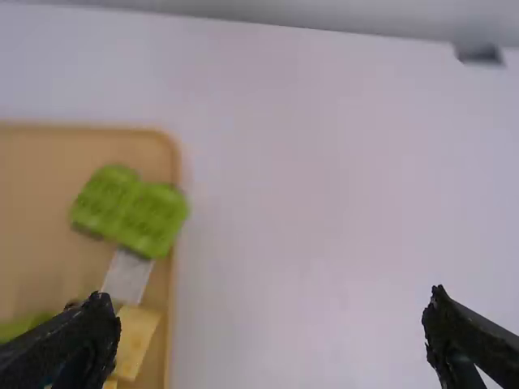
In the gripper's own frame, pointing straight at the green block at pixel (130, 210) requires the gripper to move down.
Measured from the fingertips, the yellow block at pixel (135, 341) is 189mm away.
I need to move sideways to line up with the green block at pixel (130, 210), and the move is 111mm left.
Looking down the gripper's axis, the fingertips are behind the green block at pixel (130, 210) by 155mm.
